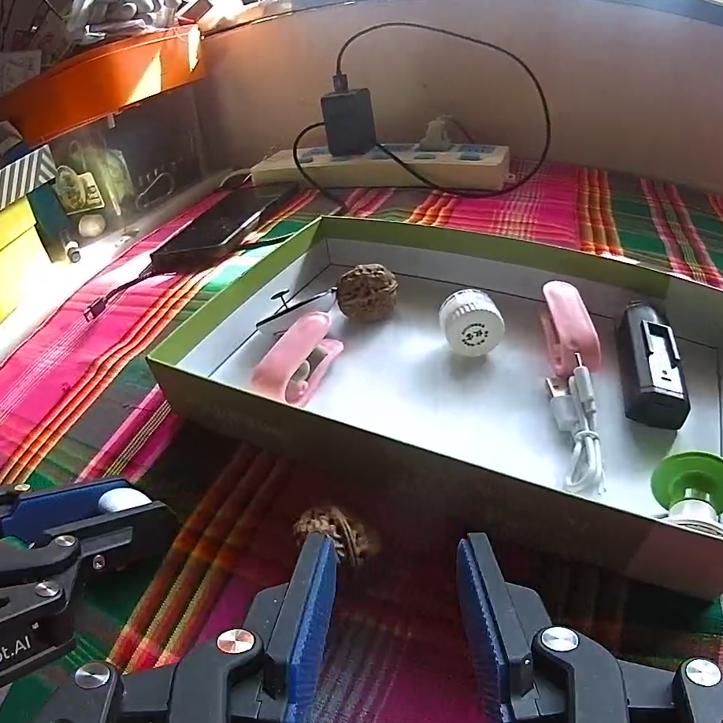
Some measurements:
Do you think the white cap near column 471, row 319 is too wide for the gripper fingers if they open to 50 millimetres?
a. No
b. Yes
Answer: a
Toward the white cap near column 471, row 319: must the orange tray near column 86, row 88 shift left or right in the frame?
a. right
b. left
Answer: a
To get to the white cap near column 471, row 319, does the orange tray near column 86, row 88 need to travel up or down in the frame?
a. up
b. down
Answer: b
